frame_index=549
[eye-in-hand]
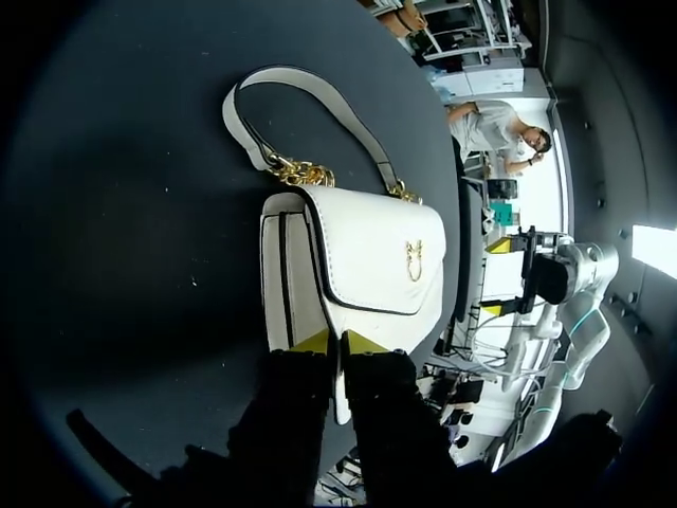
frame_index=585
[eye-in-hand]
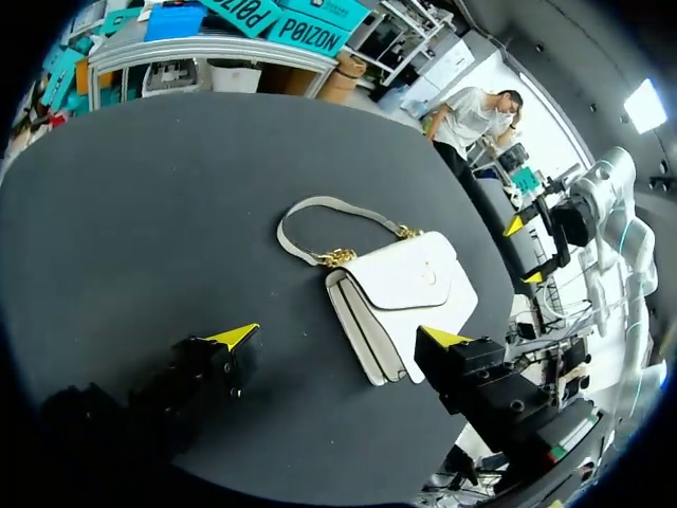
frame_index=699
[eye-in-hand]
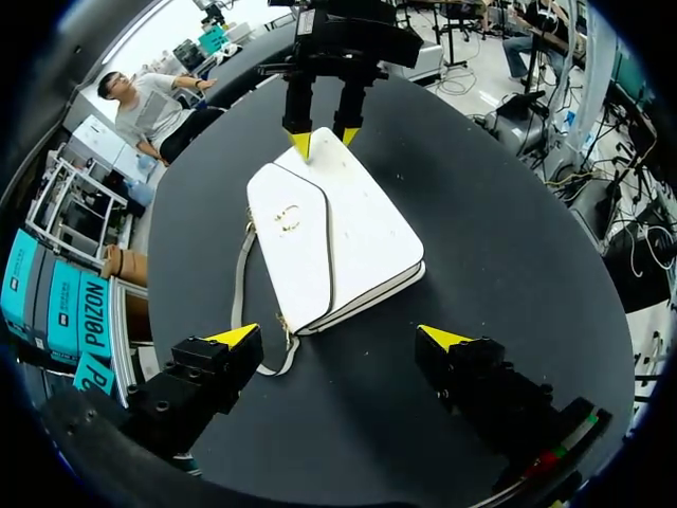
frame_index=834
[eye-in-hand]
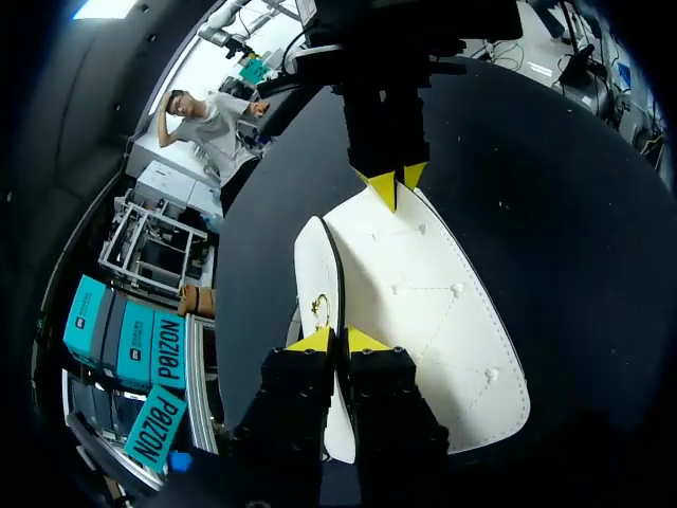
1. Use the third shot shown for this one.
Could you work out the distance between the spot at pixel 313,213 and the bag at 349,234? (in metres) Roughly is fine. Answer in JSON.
{"estimate_m": 0.04}
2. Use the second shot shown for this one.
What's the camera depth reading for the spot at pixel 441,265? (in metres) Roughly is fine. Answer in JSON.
{"estimate_m": 0.27}
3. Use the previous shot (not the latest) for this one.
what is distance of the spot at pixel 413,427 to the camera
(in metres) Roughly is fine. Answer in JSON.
{"estimate_m": 0.16}
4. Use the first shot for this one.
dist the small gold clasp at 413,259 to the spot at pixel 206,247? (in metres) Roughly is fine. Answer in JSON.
{"estimate_m": 0.14}
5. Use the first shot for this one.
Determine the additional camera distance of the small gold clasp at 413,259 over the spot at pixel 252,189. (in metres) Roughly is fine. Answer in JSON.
{"estimate_m": 0.04}
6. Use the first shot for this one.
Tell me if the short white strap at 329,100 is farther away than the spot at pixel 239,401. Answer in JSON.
{"estimate": true}
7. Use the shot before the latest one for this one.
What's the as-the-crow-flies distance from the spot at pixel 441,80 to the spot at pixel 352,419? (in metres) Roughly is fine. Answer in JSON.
{"estimate_m": 2.19}
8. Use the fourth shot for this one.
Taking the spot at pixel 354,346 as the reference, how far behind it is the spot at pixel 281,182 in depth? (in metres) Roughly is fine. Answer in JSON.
{"estimate_m": 0.33}
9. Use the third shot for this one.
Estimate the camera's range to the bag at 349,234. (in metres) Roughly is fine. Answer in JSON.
{"estimate_m": 0.18}
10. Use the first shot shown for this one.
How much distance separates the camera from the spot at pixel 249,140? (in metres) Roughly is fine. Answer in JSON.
{"estimate_m": 0.11}
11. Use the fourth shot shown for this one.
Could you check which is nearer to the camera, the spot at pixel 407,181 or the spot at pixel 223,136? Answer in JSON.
{"estimate": "spot at pixel 407,181"}
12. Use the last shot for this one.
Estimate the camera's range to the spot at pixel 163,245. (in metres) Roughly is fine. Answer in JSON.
{"estimate_m": 2.73}
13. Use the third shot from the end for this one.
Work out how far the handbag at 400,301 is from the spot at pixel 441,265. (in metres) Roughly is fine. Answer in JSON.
{"estimate_m": 0.11}
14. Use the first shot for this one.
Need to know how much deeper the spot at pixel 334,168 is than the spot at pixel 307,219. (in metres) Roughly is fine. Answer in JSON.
{"estimate_m": 0.07}
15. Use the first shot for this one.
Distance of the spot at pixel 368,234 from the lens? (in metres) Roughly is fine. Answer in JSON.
{"estimate_m": 0.12}
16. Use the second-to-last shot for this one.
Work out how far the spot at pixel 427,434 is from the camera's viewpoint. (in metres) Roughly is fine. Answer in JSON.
{"estimate_m": 0.15}
